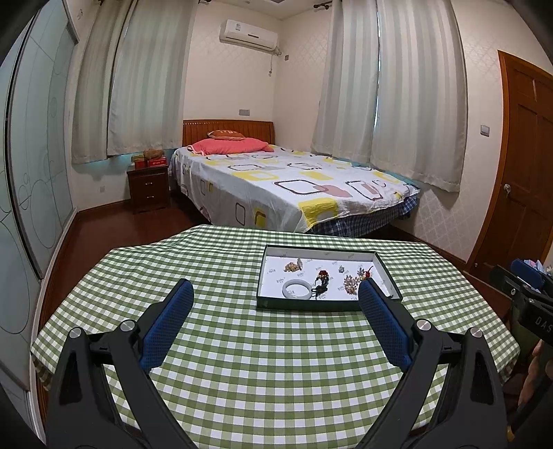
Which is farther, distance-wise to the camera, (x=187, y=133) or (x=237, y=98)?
(x=237, y=98)

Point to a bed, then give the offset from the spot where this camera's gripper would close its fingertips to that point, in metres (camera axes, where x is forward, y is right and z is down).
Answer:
(287, 183), offset (0.928, 0.054, -0.233)

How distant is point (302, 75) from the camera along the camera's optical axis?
2338 millimetres

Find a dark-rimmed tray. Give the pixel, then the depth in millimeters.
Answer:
[316,305], 407 millimeters

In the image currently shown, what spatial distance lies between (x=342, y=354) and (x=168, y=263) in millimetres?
477

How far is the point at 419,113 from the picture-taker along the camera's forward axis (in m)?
1.327

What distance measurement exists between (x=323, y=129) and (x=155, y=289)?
230.7 cm

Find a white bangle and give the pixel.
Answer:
(296,289)

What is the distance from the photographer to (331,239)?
75.0cm

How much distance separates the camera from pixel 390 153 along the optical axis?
66.52 inches

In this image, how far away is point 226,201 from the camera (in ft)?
3.945

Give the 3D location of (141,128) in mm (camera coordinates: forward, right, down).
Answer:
(1828, -1484, -1040)

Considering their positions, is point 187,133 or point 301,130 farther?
point 301,130

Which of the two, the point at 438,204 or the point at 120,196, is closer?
the point at 438,204

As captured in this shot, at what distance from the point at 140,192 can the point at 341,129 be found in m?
2.205

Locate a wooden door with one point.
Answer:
[525, 179]

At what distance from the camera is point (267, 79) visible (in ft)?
8.717

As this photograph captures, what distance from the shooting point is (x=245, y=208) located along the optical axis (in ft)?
3.468

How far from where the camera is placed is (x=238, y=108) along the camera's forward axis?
2.592 meters

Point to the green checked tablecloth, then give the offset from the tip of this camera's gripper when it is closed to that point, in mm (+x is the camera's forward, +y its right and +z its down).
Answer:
(241, 345), offset (198, -61, 182)

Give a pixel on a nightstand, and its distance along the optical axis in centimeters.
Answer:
(148, 188), 190.4 centimeters

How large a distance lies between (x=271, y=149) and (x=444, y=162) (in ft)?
6.217

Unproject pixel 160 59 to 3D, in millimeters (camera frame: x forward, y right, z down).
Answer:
(1605, -1310, -1846)
